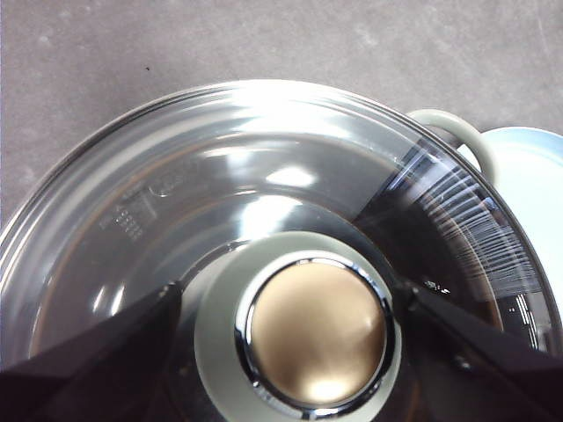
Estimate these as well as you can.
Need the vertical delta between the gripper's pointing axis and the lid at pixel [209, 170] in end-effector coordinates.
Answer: 0.9 inches up.
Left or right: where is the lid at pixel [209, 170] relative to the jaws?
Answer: Left.
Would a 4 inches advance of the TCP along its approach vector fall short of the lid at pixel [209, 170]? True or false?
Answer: False.
